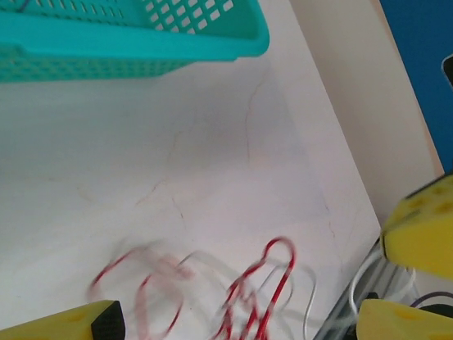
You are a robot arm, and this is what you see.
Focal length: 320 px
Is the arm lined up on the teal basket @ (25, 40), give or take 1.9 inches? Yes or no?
No
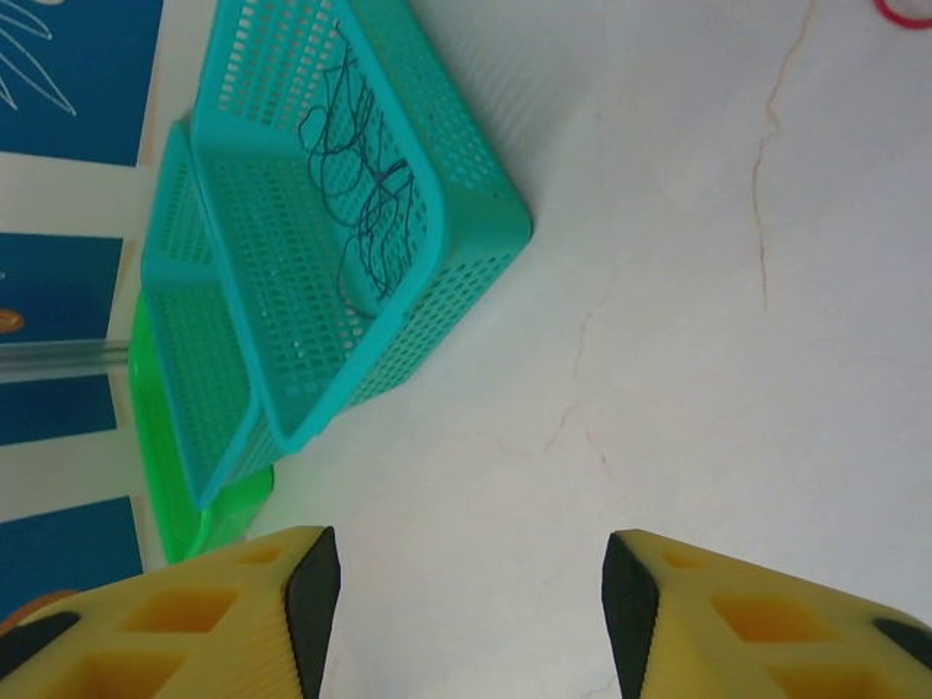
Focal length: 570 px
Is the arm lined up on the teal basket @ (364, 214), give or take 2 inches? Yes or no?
No
